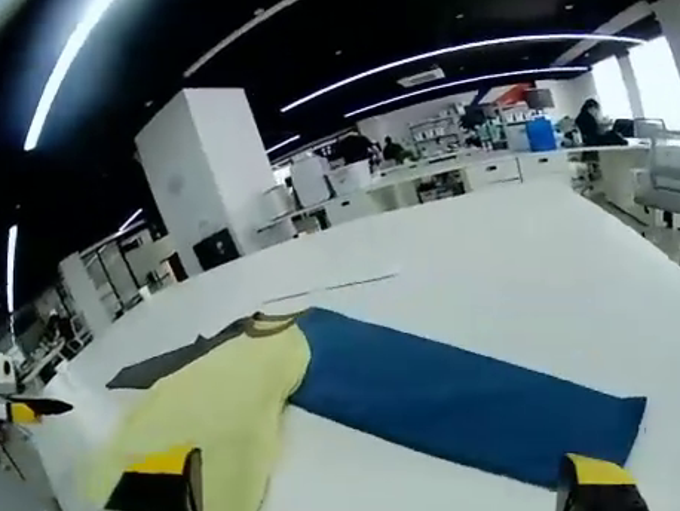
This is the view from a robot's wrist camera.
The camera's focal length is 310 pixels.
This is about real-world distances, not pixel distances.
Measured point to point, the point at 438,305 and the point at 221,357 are 13.2 in apart.
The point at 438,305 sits 14.7 in from the camera.
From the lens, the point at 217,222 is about 111.7 in away.
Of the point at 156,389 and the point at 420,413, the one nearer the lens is the point at 420,413.
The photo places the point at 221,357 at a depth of 17.8 in.
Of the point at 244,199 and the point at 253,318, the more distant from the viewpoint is the point at 244,199.
